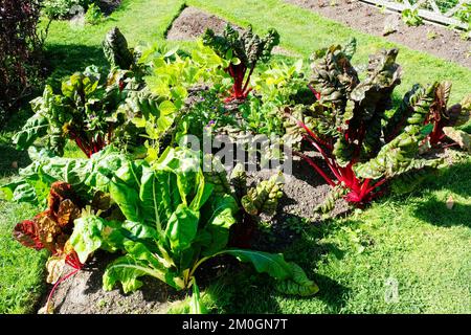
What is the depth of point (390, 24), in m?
7.207
